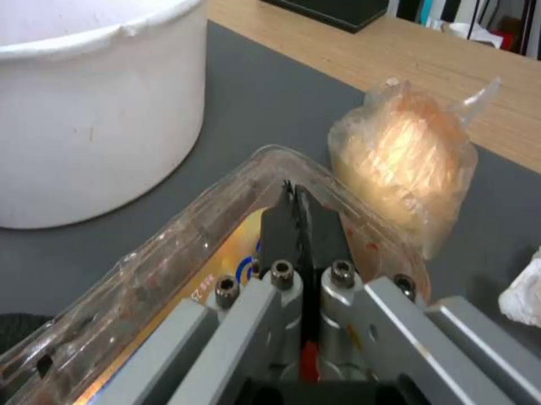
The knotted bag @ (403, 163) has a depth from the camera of 0.16 metres.
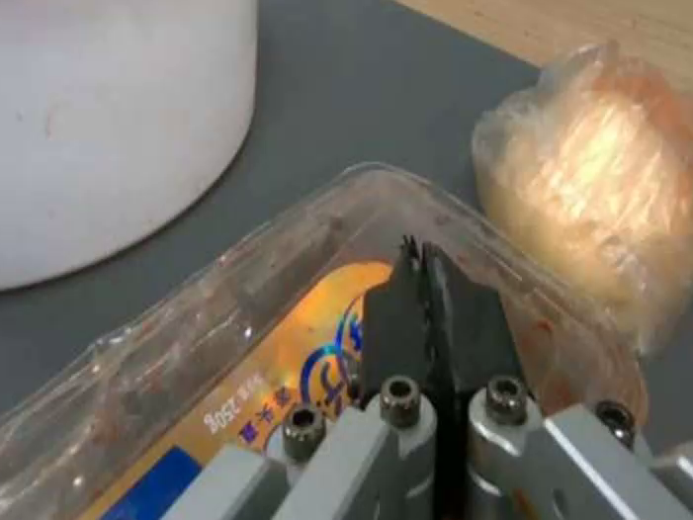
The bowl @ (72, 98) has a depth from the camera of 0.15 metres.
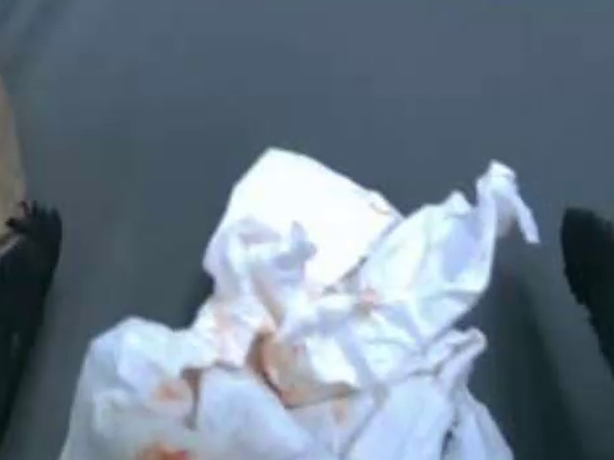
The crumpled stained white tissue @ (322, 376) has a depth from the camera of 0.10 metres.
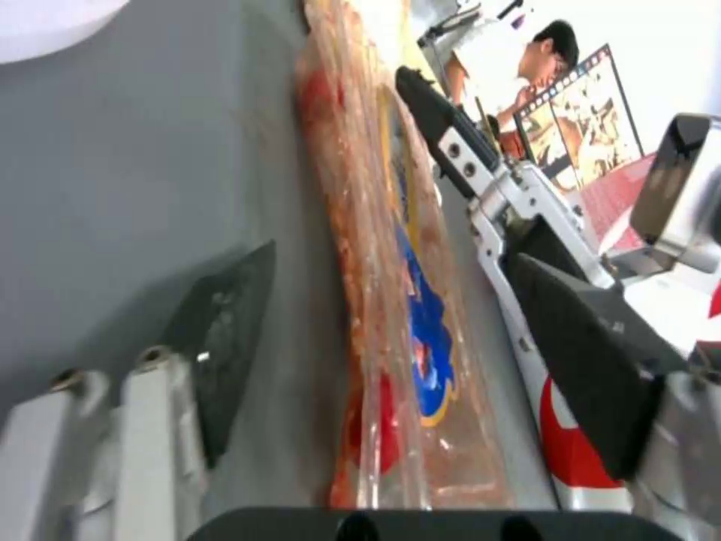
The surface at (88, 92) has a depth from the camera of 0.10 metres.
